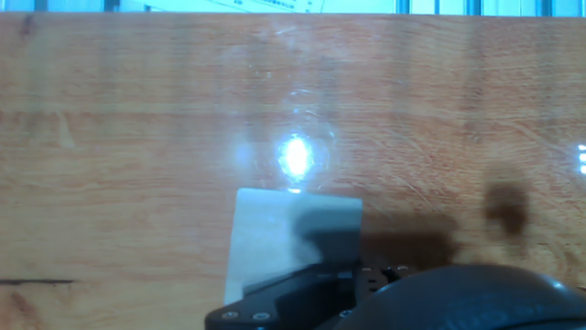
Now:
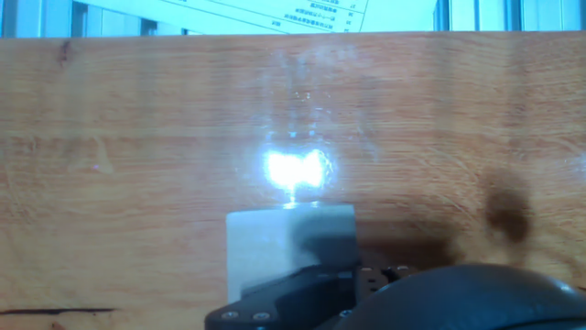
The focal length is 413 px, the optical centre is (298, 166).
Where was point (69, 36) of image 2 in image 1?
[32, 10]
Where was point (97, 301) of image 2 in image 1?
[57, 272]
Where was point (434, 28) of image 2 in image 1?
[396, 11]
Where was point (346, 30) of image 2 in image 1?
[307, 11]
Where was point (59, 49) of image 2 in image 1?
[22, 22]
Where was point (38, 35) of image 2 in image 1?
[3, 8]
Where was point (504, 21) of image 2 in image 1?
[464, 6]
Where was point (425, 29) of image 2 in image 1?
[386, 12]
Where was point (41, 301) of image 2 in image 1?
[3, 271]
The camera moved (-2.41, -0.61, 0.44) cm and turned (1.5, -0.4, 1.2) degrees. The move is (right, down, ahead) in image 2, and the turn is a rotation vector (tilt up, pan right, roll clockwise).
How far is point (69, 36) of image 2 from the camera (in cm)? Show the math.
Match in image 1: (32, 10)
Lens distortion: small
With the camera's turn undone = (32, 10) rotated by (-1.5, 0.4, -1.2) degrees = (35, 28)
Disparity in x = 35 - 69 = -34 px
Pixels from centre = 35 - 298 = -263 px
Depth = (focal length * move right - pixels from centre * move ahead) / disparity = (413 * (-2.41) - (-263) * 0.44) / (-34) = (-995.33 - (-115.72)) / (-34) = -879.61 / (-34) = 25.9 cm
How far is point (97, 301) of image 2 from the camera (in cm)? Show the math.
Match in image 1: (57, 272)
Lens distortion: small
With the camera's turn undone = (57, 272) rotated by (-1.5, 0.4, -1.2) degrees = (62, 288)
Disparity in x = 62 - 97 = -35 px
Pixels from centre = 62 - 298 = -236 px
Depth = (focal length * move right - pixels from centre * move ahead) / disparity = (413 * (-2.41) - (-236) * 0.44) / (-35) = (-995.33 - (-103.84)) / (-35) = -891.49 / (-35) = 25.5 cm
